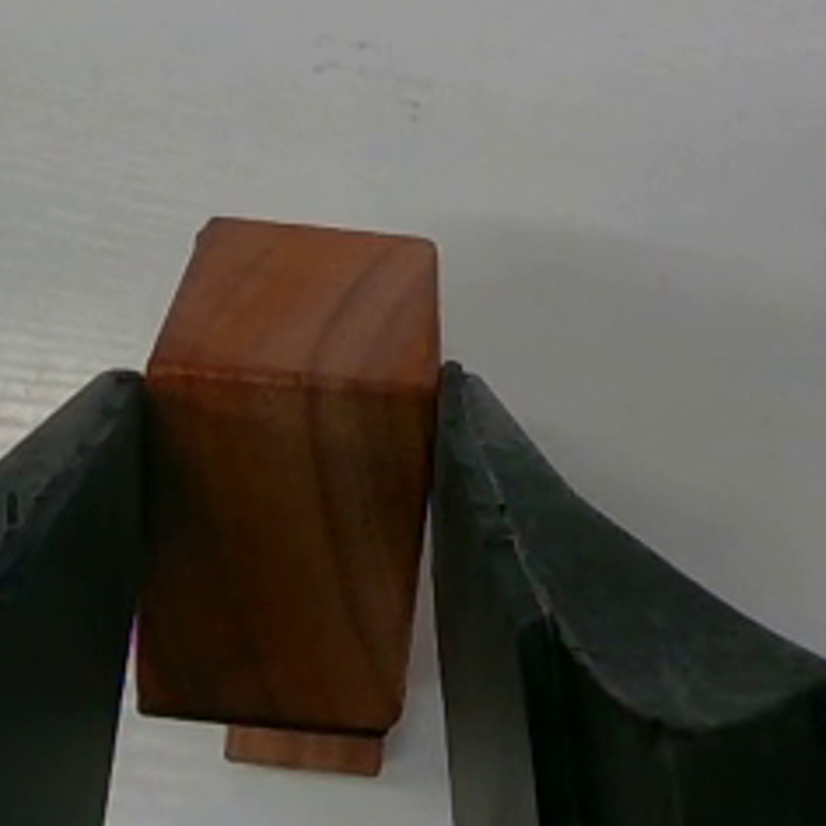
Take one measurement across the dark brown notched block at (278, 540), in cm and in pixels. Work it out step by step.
Actual span ≈ 5.8 cm
Edges: (263, 728), (305, 229)
Span in the image = √((305 − 263)² + (728 − 229)²) = 501 px
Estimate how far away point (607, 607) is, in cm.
8.6
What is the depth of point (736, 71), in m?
0.308
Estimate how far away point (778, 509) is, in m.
0.280
